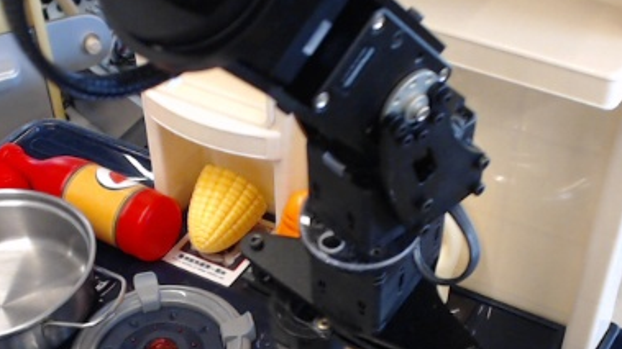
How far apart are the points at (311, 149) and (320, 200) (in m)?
0.020
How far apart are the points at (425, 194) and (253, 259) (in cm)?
9.6
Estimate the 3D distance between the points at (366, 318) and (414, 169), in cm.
6.6
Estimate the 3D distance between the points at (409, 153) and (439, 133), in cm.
1.1
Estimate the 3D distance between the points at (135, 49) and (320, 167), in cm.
10.0
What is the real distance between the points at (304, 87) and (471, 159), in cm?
7.8
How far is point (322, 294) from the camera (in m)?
0.348
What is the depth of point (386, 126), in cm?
25.5
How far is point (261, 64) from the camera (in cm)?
22.3
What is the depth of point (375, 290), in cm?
32.7
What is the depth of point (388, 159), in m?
0.265
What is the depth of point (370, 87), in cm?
24.6
